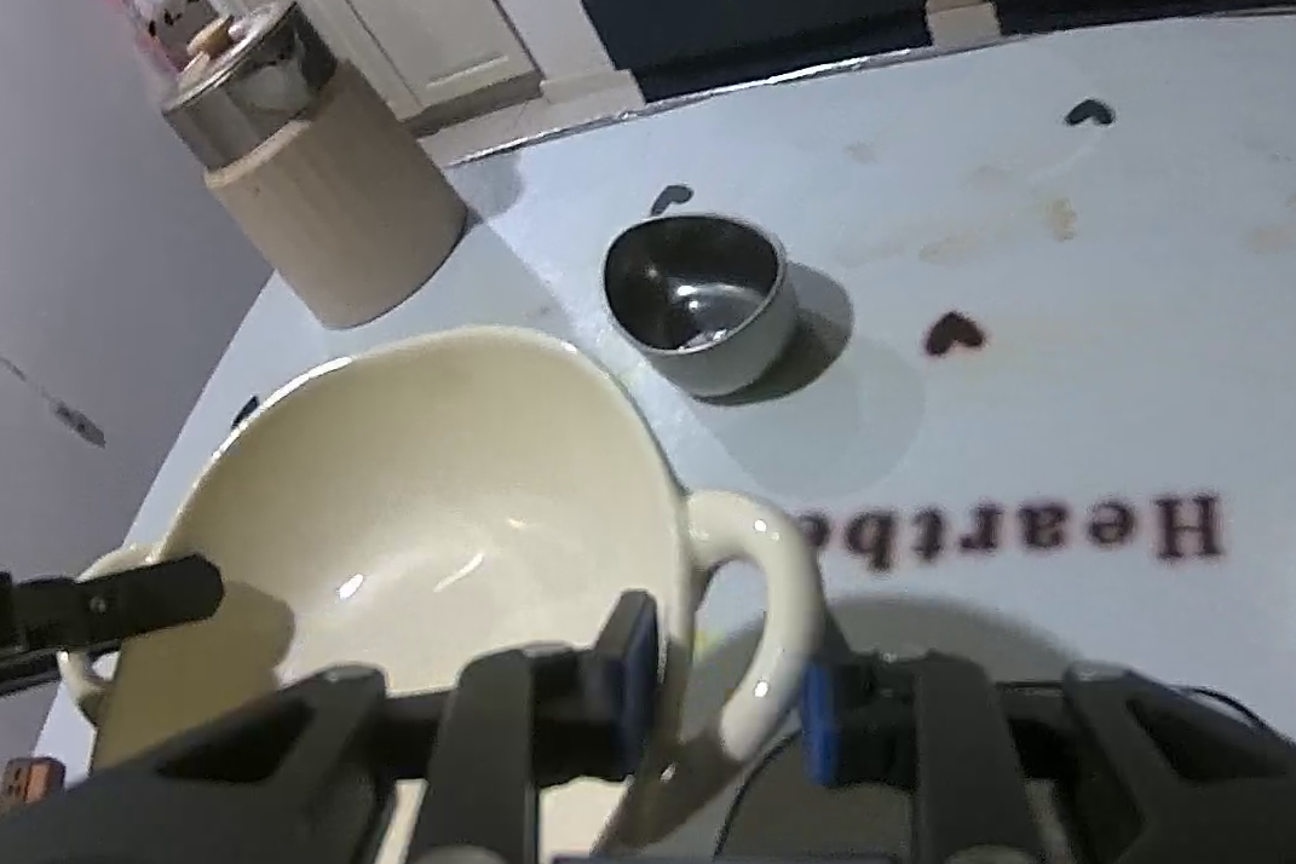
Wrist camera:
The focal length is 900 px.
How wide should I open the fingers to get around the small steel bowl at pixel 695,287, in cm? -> 8.2
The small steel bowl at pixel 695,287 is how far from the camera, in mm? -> 469
